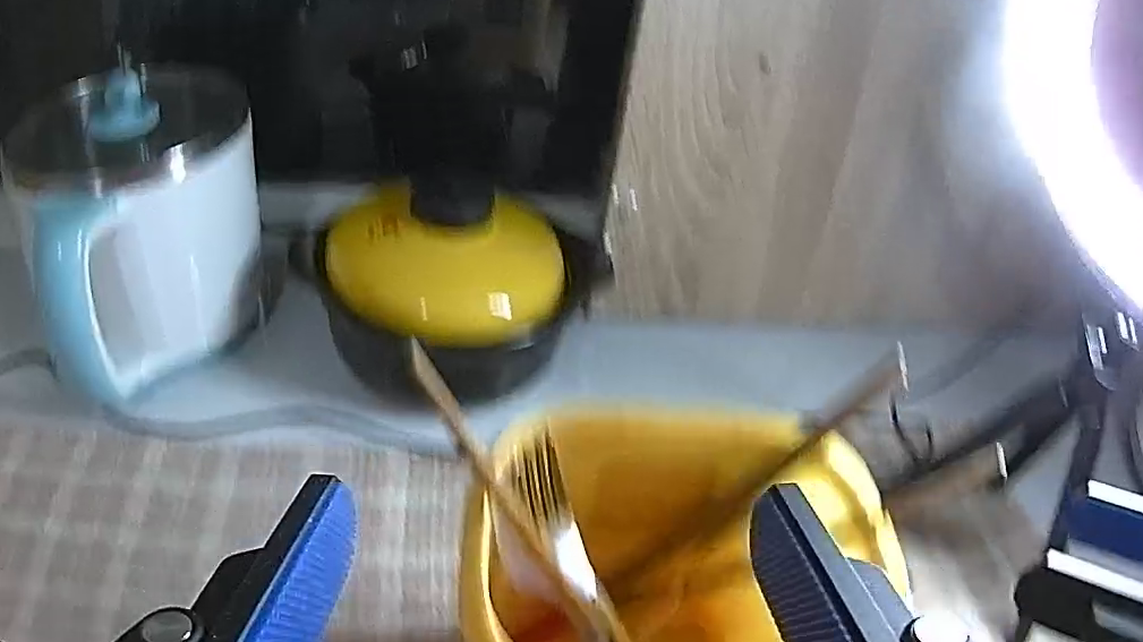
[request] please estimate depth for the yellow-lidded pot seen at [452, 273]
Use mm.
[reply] about 377 mm
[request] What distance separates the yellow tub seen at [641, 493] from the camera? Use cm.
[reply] about 26.8 cm
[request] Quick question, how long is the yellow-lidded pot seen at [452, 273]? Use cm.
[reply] about 14.3 cm
